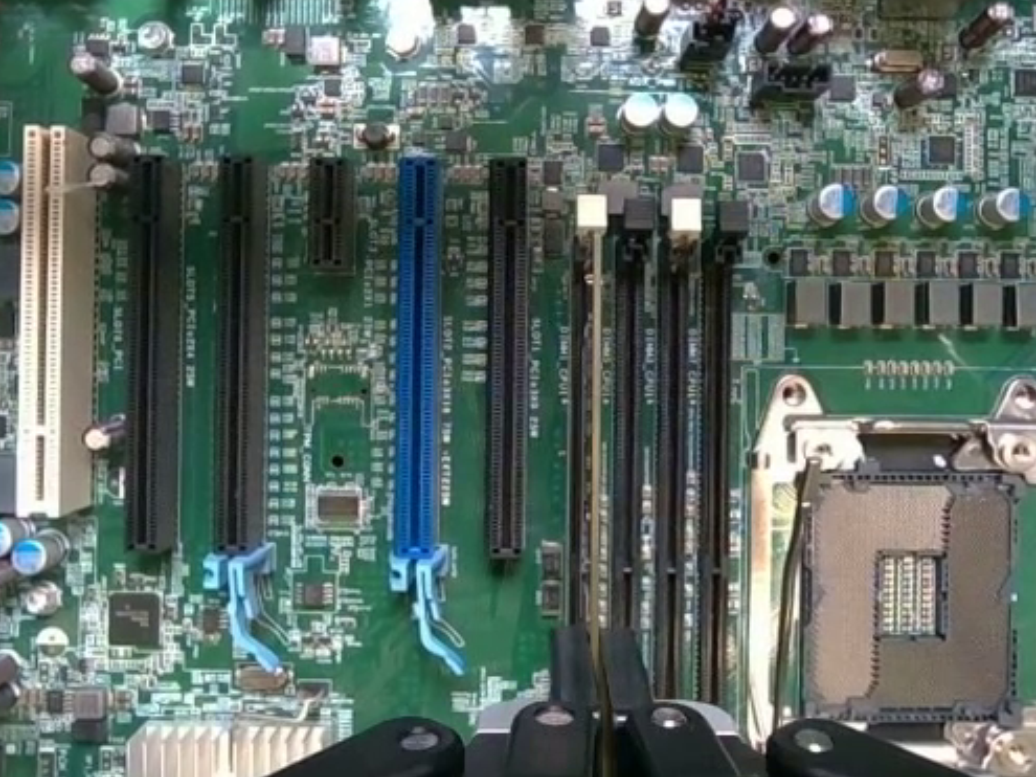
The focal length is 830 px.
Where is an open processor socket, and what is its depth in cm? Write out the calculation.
Pixel: (905, 593)
Endpoints: (904, 722), (910, 475)
Size in pixels = √((910 - 904)² + (722 - 475)²) = 247 px
Actual size ≈ 5.8 cm
Distance from the camera = focal length × actual size / size in pixels = 830 × 5.8 / 247 = 19.5 cm
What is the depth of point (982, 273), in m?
0.197
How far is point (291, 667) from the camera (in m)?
0.193
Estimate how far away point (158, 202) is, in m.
0.187
